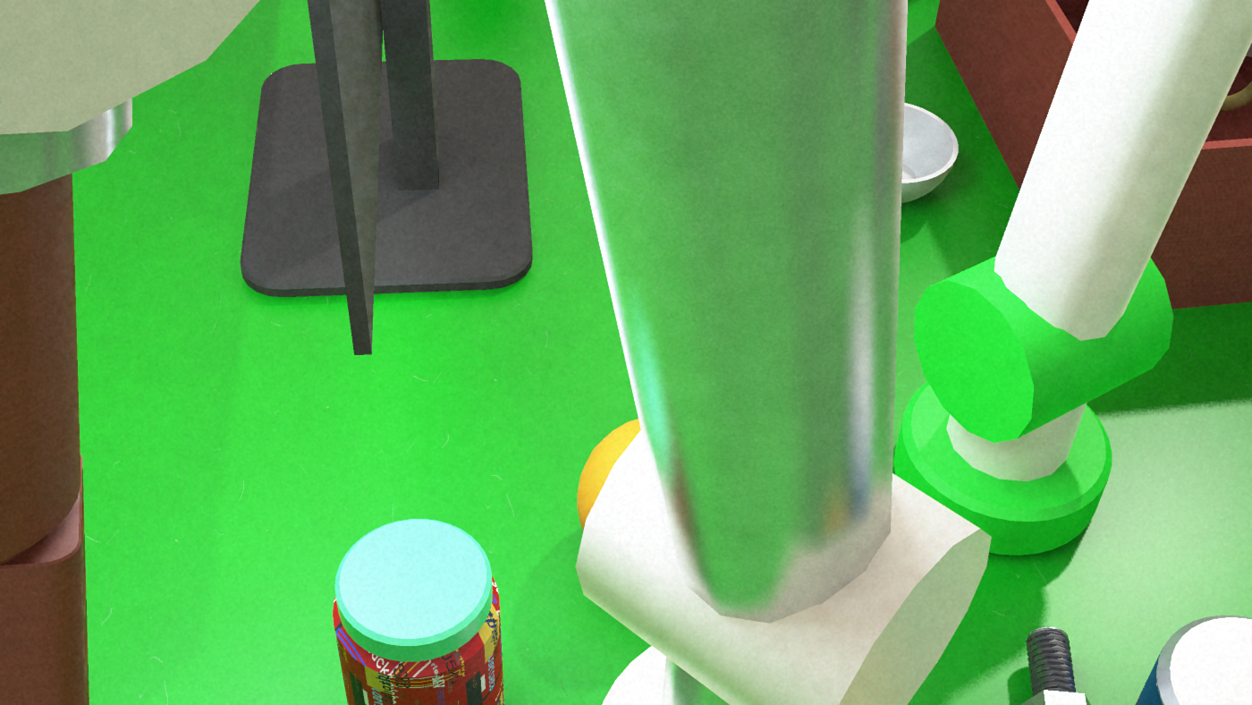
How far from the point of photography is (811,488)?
1.475 ft

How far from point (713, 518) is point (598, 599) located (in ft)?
0.403

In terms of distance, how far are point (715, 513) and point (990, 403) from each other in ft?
0.968

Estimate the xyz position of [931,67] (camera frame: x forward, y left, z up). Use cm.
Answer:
(108.1, -21.1, 19.7)

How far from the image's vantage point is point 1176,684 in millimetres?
608

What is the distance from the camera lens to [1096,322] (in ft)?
2.285

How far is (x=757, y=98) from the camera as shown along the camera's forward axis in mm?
316

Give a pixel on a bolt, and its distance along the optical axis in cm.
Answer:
(1052, 669), 71.2 cm

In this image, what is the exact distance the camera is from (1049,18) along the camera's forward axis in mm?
923

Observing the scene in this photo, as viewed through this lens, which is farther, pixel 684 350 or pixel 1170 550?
pixel 1170 550

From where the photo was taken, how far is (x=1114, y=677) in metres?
0.739

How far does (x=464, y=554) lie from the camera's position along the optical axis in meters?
0.642

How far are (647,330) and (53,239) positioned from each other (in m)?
0.190

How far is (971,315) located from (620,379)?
223 millimetres

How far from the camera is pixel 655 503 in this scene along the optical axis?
545 millimetres

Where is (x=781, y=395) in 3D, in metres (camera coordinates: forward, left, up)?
(0.408, -0.040, -0.011)

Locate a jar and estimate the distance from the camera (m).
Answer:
(418, 618), 0.619 m

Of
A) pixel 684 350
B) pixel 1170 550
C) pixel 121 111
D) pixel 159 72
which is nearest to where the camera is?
pixel 159 72
